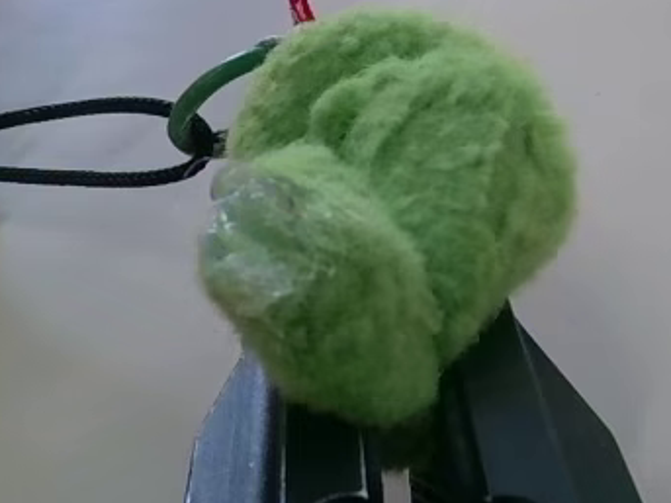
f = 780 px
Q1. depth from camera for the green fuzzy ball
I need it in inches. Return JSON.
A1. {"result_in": 2.6}

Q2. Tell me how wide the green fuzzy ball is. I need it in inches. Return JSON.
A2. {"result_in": 1.2}

